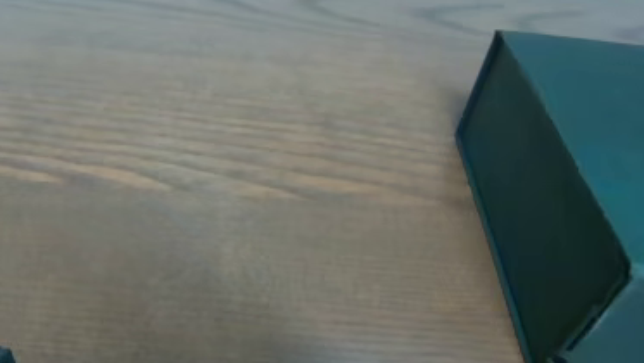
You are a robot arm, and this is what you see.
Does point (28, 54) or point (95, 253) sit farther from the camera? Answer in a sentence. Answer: It's point (28, 54).
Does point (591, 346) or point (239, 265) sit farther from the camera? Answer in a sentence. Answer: It's point (239, 265).
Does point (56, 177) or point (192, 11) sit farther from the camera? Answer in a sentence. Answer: It's point (192, 11).
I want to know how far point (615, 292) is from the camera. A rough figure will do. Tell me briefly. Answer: Close to 22 centimetres.
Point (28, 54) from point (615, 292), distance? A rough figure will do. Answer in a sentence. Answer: It comes to 39 centimetres.
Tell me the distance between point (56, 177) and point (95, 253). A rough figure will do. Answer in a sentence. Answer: I'd say 6 centimetres.
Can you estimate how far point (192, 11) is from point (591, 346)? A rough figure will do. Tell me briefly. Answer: About 38 centimetres apart.
